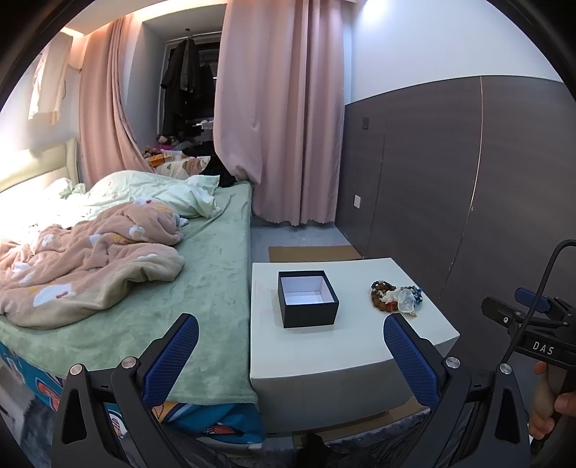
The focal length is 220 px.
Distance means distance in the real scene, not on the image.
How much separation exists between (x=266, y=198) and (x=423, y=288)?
56.59 inches

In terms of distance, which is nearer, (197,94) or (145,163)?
(145,163)

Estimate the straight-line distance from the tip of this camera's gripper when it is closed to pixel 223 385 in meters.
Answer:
0.26

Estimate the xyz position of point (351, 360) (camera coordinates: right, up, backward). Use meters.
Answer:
(0.106, -0.190, -0.338)

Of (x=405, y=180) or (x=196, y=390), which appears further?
(x=405, y=180)

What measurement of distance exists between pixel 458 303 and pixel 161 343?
97.9 centimetres

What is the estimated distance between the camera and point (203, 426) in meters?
0.24

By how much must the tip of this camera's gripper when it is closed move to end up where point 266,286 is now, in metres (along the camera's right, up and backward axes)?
(-0.057, -0.052, -0.400)

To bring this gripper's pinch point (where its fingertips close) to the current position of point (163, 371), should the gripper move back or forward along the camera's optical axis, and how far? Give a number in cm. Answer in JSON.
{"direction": "back", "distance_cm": 6.1}

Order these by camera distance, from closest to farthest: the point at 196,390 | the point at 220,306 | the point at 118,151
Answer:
the point at 196,390, the point at 220,306, the point at 118,151

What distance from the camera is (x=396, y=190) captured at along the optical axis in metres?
1.13

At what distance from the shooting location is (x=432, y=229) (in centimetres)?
86.1

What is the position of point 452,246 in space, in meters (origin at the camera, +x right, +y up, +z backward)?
(0.675, 0.015, -0.742)

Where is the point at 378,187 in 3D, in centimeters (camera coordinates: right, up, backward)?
(57.6, 40.8, -131.3)

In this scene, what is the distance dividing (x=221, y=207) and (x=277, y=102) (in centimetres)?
107.5

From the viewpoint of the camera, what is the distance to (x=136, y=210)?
55.7cm

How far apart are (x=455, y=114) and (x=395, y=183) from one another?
58.1 centimetres

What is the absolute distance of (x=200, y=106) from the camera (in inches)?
80.44

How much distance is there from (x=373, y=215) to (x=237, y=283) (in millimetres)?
1172

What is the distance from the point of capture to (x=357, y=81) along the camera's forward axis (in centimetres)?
144.1

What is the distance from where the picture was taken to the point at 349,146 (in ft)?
5.61

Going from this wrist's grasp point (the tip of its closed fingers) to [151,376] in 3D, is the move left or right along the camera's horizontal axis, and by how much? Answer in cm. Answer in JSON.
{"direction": "left", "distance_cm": 5.1}

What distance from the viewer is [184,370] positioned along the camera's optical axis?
0.29 meters

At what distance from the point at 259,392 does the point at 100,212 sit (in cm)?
93.8

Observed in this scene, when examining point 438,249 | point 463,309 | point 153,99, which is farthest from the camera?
point 153,99

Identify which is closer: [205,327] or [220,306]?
[205,327]

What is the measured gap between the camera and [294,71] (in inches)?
54.00
